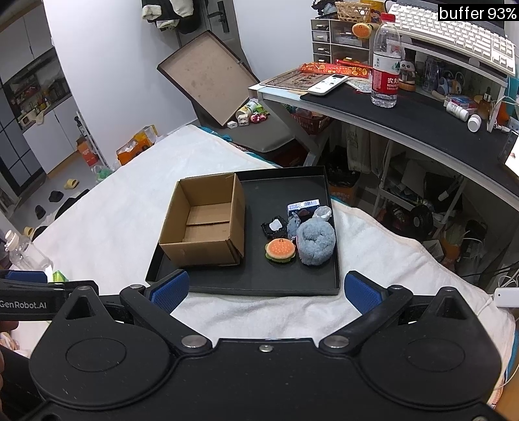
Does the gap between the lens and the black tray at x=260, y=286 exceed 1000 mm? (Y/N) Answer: N.
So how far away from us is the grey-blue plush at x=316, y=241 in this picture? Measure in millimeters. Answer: 444 mm.
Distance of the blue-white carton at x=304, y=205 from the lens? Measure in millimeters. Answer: 513 mm.
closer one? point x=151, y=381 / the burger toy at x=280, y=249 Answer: Point x=151, y=381.
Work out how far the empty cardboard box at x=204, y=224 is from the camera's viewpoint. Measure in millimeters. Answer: 572 mm.
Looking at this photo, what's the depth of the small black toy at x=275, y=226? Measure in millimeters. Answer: 527 mm.
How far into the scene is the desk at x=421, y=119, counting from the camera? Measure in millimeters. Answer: 399 mm.
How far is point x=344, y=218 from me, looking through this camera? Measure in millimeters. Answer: 522 mm.
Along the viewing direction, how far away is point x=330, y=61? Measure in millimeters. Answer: 667 mm.
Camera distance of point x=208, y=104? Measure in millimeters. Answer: 927 mm.
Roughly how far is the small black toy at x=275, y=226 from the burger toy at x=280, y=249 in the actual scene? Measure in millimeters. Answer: 70 mm.
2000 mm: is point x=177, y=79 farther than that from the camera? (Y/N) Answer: N.
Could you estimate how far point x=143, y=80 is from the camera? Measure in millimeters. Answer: 1408 mm.
